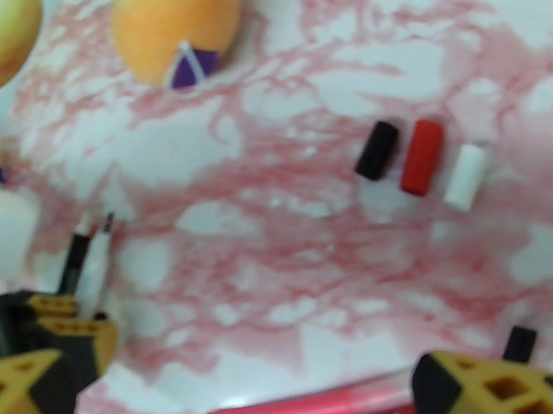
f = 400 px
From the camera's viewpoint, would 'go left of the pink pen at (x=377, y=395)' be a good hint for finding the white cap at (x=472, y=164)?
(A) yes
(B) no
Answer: (B)
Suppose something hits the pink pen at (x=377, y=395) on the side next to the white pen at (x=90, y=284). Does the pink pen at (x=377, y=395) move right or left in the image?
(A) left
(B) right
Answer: (B)
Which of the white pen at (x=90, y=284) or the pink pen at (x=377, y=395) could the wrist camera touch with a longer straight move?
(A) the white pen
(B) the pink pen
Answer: (A)
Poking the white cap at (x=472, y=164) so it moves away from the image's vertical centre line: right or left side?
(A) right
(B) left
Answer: (B)
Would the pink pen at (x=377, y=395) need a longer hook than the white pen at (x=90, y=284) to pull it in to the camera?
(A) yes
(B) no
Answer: (B)
